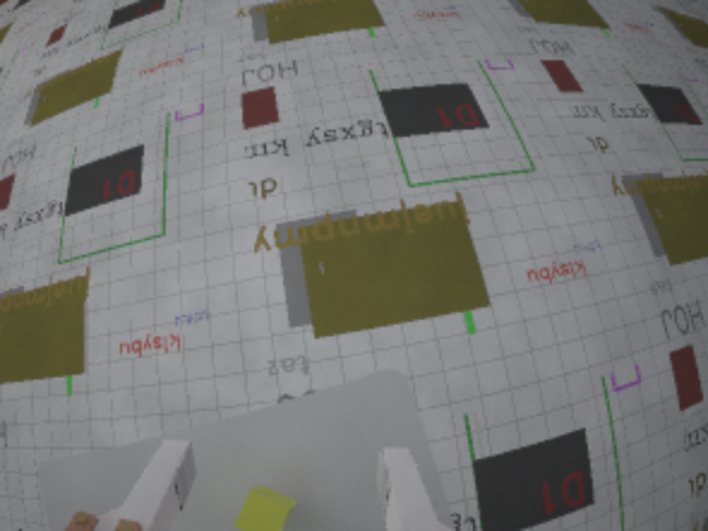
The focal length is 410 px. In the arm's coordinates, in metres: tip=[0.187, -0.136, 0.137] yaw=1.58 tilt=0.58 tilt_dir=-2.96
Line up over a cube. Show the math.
Cube: at (265, 512)
Going straight down, the gripper lands at: (317, 445)
Offset right in the picture ≈ -0.026 m
Offset up in the picture ≈ -0.041 m
Picture right, in the arm's axes = (cos(yaw), sin(yaw)) = (cos(1.58), sin(1.58)) = (-0.009, 1.000)
Picture up, in the arm's axes = (-sin(yaw), cos(yaw)) = (-1.000, -0.009)
Move = offset right × picture right + offset up × picture up = -0.026 × (-0.009, 1.000) + (-0.041) × (-1.000, -0.009) = (0.041, -0.026) m
New position = tip + move = (0.187, -0.136) + (0.041, -0.026) = (0.228, -0.162) m
Length of the move = √(0.041² + (-0.026)²) = 0.049 m
Lined up before moving (within 0.02 m)? 0.049 ≥ 0.02, so no
